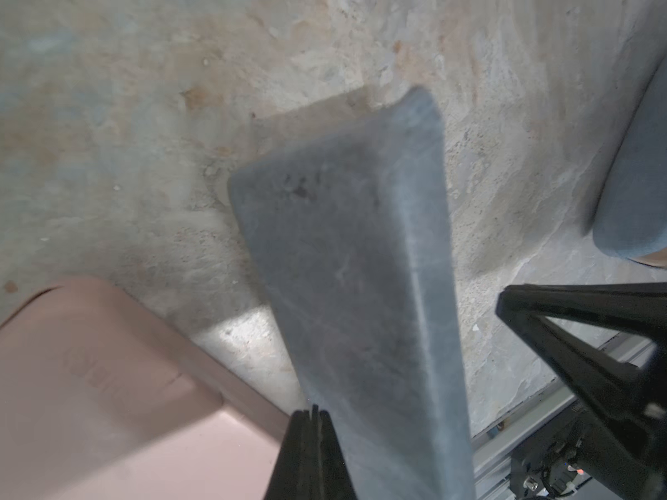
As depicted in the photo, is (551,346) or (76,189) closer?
(76,189)

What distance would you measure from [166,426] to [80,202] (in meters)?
0.08

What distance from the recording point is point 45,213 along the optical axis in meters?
0.08

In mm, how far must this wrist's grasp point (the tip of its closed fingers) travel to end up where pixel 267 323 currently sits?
47

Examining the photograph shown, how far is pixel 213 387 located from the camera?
9.8cm

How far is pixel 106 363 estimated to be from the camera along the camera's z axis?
0.08 m

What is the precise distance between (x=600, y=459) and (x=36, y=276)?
0.44 m

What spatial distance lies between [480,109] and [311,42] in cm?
9.9

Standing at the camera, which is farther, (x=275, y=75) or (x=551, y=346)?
(x=551, y=346)

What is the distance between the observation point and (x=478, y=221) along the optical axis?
178mm

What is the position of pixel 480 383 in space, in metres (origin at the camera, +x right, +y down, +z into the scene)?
(0.113, 0.098, 0.221)

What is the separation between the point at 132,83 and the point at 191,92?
1.7 cm

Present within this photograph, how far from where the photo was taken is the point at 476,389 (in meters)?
0.22

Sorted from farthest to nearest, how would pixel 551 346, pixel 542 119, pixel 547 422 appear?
pixel 547 422 → pixel 542 119 → pixel 551 346

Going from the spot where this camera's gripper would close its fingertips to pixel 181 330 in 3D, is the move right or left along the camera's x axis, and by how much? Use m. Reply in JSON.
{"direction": "left", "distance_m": 0.056}

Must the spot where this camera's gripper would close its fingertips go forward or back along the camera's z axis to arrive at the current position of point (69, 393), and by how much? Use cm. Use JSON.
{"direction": "back", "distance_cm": 1.9}

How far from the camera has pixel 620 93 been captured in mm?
212

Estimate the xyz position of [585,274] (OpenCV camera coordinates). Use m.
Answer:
(0.213, 0.020, 0.254)

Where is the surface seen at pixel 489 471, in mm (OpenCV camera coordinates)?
(141, 190, 257)

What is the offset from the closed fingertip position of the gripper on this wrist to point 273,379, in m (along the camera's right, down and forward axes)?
(-0.023, 0.006, 0.041)

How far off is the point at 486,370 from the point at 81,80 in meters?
0.28

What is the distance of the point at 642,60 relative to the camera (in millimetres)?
214

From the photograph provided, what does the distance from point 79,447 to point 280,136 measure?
0.12 meters

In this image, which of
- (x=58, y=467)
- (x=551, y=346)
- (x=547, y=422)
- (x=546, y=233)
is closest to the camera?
(x=58, y=467)

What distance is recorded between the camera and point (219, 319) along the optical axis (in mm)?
116

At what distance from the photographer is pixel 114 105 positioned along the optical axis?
8.7cm
